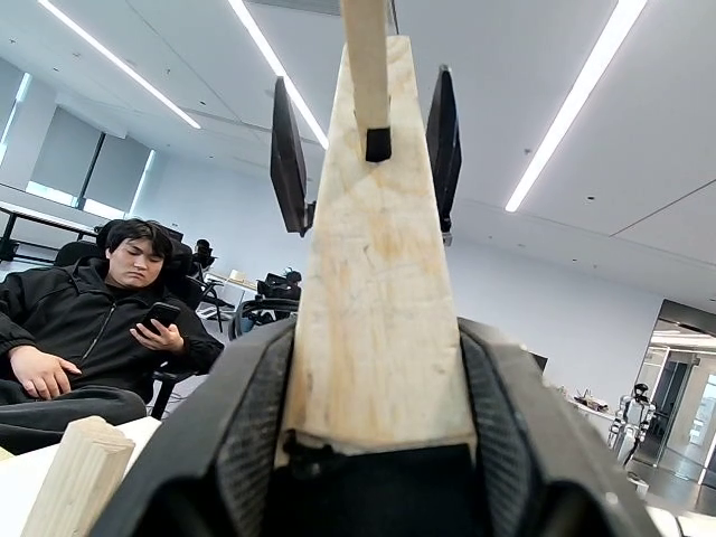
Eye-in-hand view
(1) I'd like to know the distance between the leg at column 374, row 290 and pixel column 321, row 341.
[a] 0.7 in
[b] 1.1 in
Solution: [a] 0.7 in
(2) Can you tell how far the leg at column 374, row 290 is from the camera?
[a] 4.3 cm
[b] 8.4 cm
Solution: [b] 8.4 cm
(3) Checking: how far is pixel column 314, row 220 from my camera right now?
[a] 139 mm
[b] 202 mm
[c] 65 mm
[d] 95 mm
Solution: [d] 95 mm
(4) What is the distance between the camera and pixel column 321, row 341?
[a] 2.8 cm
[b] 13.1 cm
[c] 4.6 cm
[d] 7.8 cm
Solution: [d] 7.8 cm
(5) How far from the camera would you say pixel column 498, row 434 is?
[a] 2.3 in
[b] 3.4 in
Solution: [a] 2.3 in
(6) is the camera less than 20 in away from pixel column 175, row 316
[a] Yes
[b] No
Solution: [b] No
